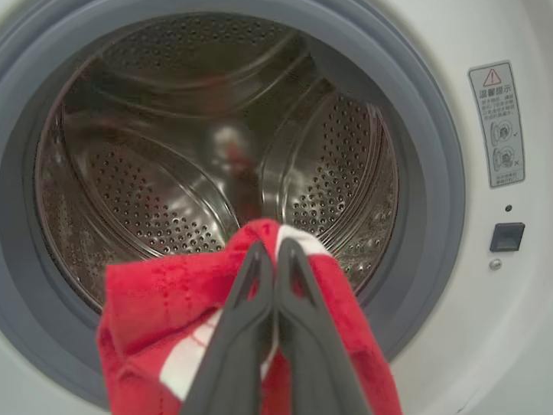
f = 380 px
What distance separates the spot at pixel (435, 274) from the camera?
10.8 inches
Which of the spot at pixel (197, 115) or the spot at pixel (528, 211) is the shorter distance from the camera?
the spot at pixel (528, 211)
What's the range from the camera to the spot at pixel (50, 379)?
10.9 inches
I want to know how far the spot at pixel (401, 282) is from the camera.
11.7 inches
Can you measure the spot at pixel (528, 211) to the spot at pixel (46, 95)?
13.0 inches
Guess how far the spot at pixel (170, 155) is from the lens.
21.2 inches
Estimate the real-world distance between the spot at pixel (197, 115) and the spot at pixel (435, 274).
14.5 inches
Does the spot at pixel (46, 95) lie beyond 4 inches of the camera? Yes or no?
yes
